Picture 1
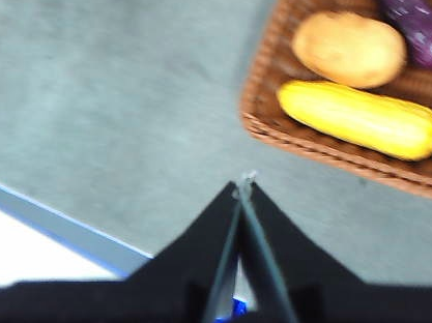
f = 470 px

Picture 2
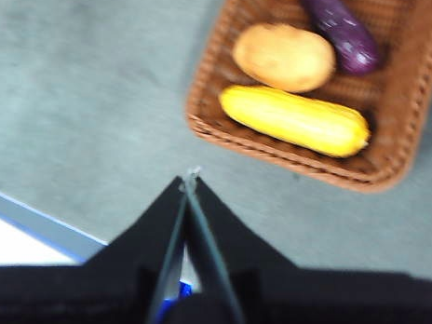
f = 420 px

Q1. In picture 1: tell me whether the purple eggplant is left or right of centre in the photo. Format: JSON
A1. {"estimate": "right"}

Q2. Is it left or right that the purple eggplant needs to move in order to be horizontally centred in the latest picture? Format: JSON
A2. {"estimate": "left"}

